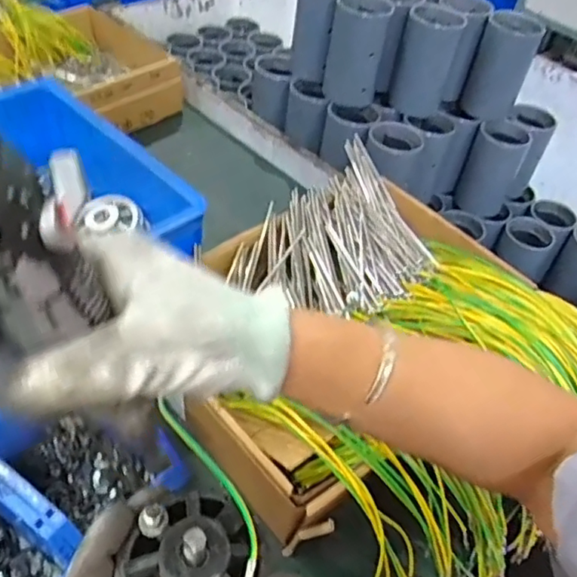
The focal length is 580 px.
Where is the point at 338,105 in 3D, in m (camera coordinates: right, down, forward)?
(0.069, -0.254, 0.803)

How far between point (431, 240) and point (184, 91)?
505 millimetres

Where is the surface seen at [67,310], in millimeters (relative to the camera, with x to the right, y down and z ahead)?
(-81, 8, 216)

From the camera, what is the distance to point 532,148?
0.820 m

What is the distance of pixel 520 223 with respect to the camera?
86.4 cm

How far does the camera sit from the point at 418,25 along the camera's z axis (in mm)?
743

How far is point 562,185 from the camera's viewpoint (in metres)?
1.239

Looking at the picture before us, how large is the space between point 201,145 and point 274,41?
42.5cm

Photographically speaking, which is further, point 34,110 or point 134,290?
point 34,110

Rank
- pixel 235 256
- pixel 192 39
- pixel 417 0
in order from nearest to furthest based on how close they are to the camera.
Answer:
pixel 235 256 < pixel 417 0 < pixel 192 39

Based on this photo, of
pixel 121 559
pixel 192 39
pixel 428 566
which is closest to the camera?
pixel 121 559

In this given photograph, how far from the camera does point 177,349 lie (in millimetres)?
236

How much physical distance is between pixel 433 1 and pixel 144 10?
58.7 cm

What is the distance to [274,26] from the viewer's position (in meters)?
1.225

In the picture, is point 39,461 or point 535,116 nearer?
point 39,461

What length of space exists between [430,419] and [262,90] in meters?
0.681

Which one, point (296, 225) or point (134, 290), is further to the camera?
point (296, 225)

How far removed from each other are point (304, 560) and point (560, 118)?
3.413 feet

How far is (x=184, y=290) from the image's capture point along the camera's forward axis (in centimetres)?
24.8

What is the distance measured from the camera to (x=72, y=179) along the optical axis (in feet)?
0.654

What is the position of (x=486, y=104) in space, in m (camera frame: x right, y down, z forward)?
(0.282, -0.261, 0.816)

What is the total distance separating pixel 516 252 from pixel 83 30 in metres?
0.790

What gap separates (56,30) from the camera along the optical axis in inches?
36.42
